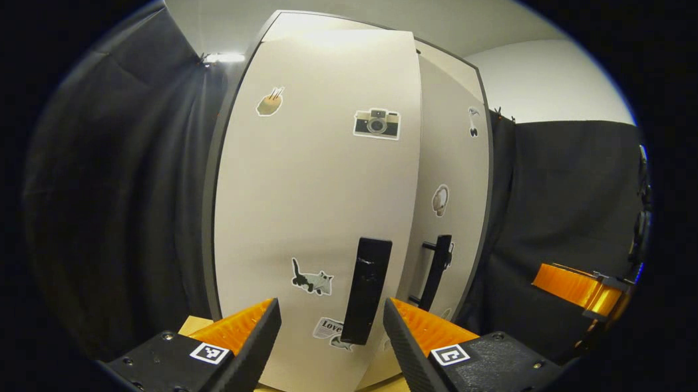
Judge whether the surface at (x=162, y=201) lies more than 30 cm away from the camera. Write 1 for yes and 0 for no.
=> 1
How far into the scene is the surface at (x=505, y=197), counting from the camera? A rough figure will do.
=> 69 cm.
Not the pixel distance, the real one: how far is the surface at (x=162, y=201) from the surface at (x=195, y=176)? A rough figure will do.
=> 16 cm.
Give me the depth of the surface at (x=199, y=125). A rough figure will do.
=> 60 cm.
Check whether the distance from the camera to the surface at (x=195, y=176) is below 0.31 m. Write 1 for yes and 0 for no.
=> 0
